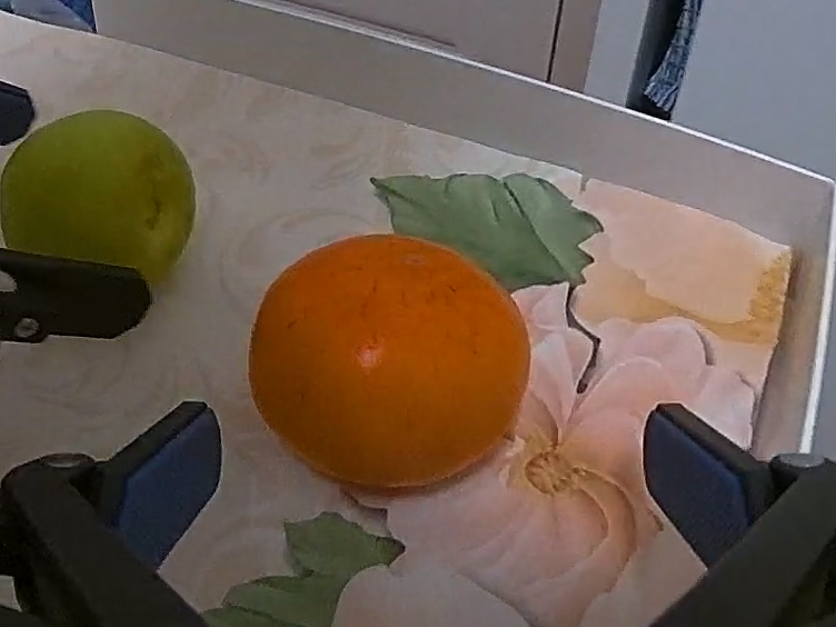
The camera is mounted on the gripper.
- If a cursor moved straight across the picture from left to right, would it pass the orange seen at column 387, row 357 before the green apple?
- no
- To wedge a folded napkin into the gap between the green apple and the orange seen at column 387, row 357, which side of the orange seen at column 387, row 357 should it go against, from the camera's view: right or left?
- left
